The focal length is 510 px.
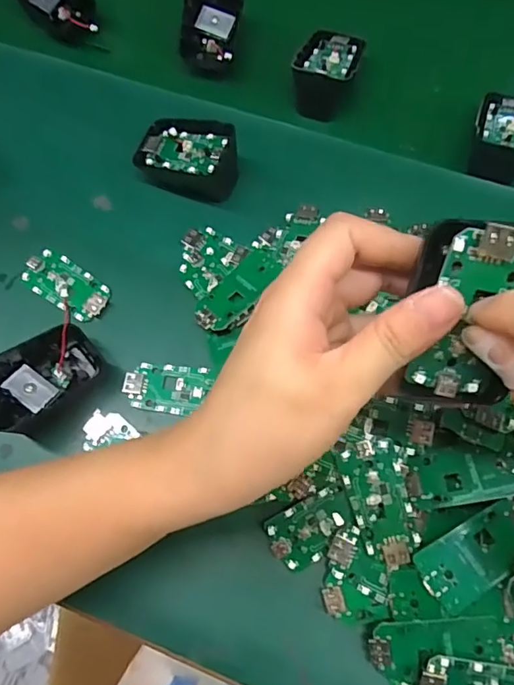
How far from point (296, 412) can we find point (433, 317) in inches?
2.24

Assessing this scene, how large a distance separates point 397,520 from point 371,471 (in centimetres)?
2.8

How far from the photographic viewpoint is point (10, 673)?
2.486 feet

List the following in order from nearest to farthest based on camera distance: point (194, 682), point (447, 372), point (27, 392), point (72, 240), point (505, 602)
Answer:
point (447, 372), point (505, 602), point (27, 392), point (72, 240), point (194, 682)

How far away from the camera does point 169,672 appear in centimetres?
43.4

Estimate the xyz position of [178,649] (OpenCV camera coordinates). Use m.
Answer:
(-0.042, 0.164, 0.273)

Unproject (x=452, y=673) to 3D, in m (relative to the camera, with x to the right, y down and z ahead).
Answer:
(0.098, 0.166, 0.255)

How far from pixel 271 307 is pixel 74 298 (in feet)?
0.662

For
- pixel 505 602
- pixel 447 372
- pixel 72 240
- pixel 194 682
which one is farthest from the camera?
pixel 194 682

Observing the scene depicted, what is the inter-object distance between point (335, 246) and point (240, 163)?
20.6 cm

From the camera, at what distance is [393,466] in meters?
0.275

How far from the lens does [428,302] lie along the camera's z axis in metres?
0.173

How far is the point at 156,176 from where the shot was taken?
14.31 inches

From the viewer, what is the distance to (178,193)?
368 millimetres

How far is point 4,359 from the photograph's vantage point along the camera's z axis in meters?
0.299

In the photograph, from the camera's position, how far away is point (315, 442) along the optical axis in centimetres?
17.4

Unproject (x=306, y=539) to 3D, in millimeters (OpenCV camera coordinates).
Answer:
(27, 108, 280)

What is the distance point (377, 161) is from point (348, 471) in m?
0.221

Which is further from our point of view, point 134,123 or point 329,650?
point 134,123

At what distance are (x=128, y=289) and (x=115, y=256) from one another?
2.6 cm

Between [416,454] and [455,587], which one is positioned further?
[416,454]

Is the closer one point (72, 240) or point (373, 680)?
point (373, 680)

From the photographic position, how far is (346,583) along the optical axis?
27.3 centimetres
